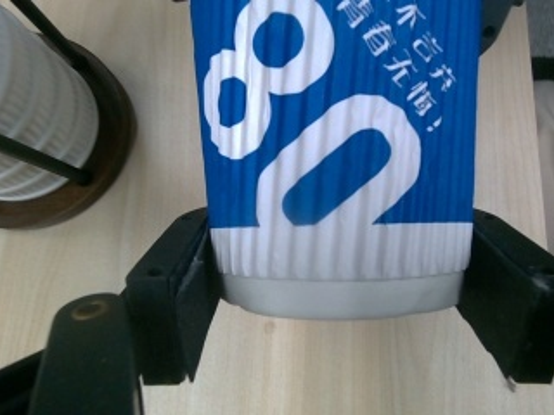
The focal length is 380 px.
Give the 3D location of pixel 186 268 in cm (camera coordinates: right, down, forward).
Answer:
(-1.8, 1.2, 7.4)

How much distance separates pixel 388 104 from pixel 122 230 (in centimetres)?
17.2

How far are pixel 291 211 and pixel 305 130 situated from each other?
15mm

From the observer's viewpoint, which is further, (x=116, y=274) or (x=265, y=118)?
(x=116, y=274)

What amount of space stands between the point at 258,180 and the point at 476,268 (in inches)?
2.00

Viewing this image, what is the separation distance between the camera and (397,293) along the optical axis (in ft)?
0.224

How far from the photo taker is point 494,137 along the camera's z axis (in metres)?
0.206

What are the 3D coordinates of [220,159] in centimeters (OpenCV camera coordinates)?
(-1.0, -0.9, 7.1)

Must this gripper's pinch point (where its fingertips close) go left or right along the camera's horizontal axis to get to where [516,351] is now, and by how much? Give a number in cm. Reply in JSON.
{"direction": "right", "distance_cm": 2.8}

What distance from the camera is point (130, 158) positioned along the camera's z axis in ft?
0.681

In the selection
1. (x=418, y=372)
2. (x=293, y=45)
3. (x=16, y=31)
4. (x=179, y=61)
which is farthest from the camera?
(x=179, y=61)

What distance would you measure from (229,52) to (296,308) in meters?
0.048

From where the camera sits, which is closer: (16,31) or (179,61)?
(16,31)

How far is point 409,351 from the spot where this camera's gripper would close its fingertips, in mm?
112

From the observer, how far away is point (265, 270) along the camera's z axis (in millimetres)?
70

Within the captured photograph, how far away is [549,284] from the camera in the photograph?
6.1 centimetres

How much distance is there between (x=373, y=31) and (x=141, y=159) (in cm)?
17.2

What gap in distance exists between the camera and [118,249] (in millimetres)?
199

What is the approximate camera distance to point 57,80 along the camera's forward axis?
0.546 feet

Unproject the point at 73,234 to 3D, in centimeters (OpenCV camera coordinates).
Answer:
(-10.6, 1.4, 20.1)

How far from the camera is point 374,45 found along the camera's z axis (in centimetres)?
6.2

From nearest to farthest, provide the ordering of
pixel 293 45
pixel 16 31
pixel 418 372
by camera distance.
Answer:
pixel 293 45 → pixel 16 31 → pixel 418 372

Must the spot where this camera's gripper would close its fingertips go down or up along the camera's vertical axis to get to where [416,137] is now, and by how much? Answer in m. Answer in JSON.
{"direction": "up", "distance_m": 0.019}

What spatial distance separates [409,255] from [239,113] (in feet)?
0.131

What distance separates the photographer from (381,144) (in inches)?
2.55

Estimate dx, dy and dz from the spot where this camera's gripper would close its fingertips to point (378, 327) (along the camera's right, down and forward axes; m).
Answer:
(0.035, 0.055, 0.078)
